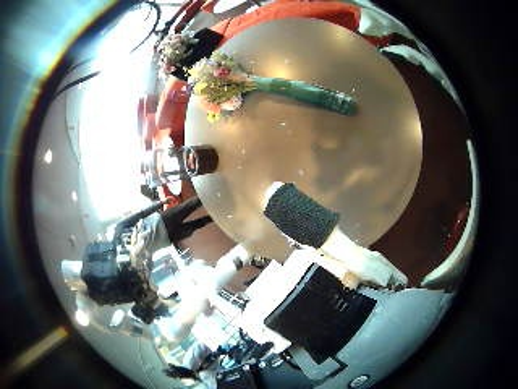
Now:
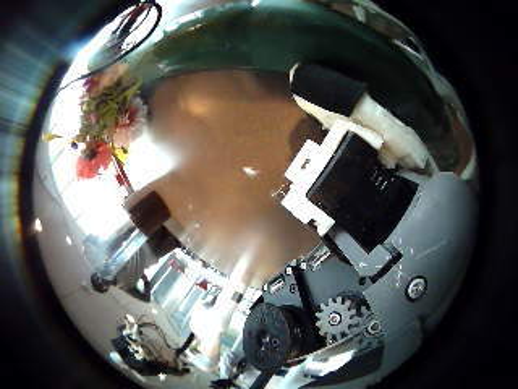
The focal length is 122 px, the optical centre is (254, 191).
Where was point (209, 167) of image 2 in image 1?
[268, 125]
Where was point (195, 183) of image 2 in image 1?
[256, 134]
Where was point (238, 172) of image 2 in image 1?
[279, 125]
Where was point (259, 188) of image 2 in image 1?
[285, 131]
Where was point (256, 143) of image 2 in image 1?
[287, 116]
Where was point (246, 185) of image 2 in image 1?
[281, 130]
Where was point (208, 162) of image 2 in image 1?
[268, 123]
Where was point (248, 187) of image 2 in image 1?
[281, 131]
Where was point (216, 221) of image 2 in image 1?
[259, 156]
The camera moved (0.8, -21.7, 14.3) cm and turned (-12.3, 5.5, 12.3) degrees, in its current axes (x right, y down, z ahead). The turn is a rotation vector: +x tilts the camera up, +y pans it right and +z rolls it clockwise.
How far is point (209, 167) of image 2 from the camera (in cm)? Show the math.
Match in image 1: (268, 125)
Lens distortion: too large to triangulate
Depth ≈ 11.7 cm
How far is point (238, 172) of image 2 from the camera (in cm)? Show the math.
Match in image 1: (279, 125)
Lens distortion: too large to triangulate
Depth ≈ 10.5 cm
